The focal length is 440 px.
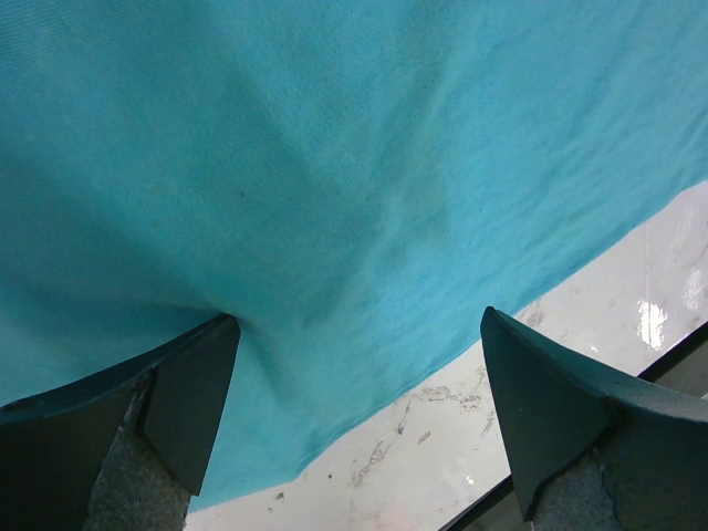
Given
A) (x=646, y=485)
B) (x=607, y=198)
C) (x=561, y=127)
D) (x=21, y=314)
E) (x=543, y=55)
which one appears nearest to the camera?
(x=646, y=485)

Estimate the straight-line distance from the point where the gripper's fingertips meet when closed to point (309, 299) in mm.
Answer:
21

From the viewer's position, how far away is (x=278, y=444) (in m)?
0.198

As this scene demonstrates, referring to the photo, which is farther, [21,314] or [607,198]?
[607,198]

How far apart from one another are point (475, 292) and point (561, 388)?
0.111m

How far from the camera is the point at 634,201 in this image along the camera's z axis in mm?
214

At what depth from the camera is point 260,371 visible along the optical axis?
169mm

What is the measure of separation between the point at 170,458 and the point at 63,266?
61mm

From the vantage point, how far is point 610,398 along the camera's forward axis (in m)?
0.075

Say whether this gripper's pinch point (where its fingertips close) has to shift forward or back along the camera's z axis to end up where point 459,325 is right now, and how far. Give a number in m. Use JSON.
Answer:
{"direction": "forward", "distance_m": 0.059}

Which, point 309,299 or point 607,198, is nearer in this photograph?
point 309,299

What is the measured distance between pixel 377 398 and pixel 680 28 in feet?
0.655

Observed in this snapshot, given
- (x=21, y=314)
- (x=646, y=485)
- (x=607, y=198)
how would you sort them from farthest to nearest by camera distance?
(x=607, y=198), (x=21, y=314), (x=646, y=485)

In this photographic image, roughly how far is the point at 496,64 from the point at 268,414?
159 millimetres

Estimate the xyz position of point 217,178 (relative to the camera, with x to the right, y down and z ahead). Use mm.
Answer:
(-40, -25, 122)

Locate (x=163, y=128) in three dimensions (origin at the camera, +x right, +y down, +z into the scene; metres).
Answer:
(-0.050, -0.035, 0.110)

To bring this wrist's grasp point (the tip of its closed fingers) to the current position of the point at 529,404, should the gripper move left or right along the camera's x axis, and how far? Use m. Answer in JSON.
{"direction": "right", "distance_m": 0.044}

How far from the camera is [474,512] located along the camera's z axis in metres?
0.361

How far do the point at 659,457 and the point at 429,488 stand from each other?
268 mm

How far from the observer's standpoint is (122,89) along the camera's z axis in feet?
0.334

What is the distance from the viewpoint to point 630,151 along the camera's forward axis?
7.53 inches

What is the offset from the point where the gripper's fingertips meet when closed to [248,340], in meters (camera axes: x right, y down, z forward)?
(-0.039, 0.008, 0.009)

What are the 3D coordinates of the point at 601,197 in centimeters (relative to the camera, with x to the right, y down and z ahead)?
(11.2, -3.2, 20.1)

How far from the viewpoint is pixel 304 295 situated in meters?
0.159

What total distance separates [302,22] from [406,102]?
39mm

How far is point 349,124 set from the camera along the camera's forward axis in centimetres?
13.0

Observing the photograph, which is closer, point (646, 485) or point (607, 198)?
point (646, 485)
